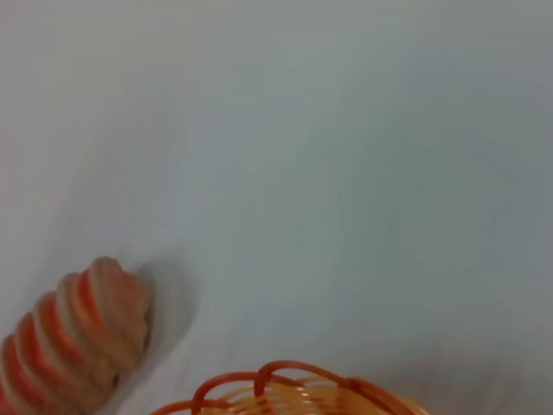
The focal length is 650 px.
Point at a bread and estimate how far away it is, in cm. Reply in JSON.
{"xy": [64, 356], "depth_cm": 32.2}
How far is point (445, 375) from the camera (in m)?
0.256
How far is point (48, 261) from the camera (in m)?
0.422
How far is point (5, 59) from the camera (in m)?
0.554
